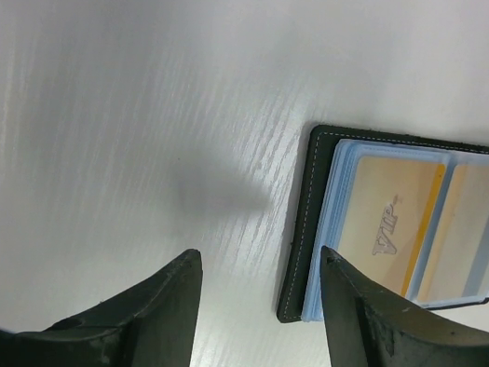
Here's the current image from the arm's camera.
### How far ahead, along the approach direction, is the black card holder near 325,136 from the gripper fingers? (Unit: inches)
1.9

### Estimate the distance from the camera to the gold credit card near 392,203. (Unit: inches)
7.1

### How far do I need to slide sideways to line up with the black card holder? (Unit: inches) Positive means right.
1.1

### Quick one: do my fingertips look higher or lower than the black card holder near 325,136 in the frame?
lower

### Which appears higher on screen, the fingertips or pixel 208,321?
the fingertips

